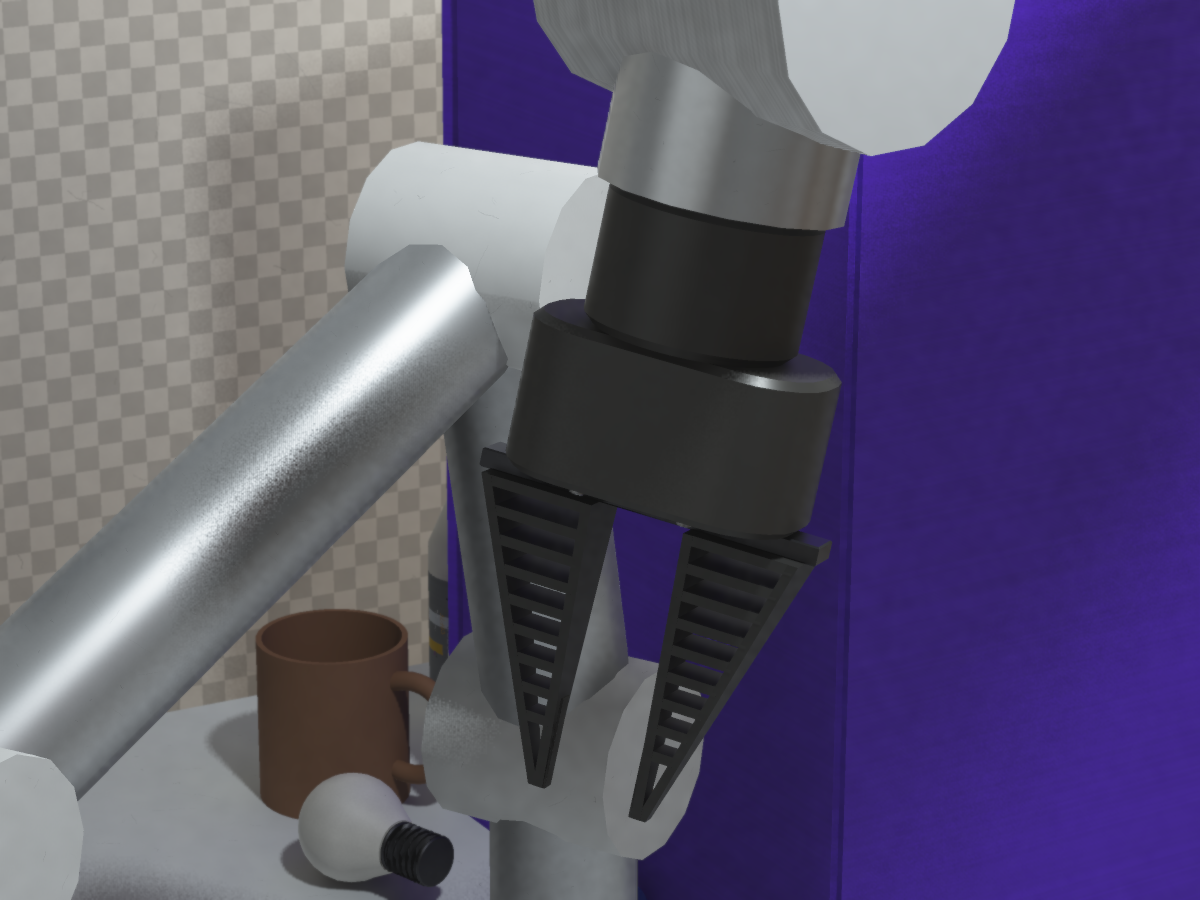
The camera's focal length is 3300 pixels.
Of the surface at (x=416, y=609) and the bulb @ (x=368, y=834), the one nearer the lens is the bulb @ (x=368, y=834).
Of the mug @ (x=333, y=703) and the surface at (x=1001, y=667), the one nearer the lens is the surface at (x=1001, y=667).
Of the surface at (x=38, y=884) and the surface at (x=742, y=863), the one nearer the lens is the surface at (x=38, y=884).
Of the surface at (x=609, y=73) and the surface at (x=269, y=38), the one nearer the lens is the surface at (x=609, y=73).
